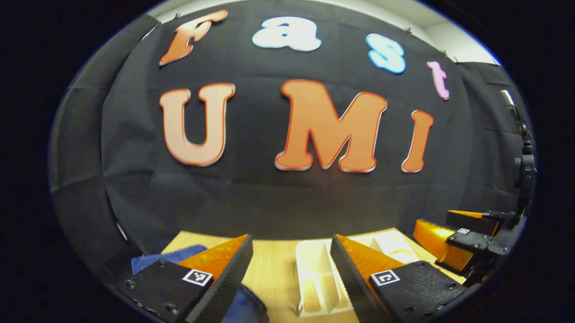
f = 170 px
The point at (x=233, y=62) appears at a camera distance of 42.9 centimeters.
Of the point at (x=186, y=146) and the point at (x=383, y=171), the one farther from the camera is the point at (x=383, y=171).
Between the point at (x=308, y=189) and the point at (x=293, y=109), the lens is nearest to the point at (x=293, y=109).
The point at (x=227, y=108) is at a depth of 47.9 centimeters.
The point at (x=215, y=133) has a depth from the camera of 50.3 centimeters.
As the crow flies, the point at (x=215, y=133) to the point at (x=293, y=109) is 27.1 centimeters.
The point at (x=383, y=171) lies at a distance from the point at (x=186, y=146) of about 78.3 centimeters.
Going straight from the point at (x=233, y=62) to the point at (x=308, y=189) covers 58.8 centimeters.
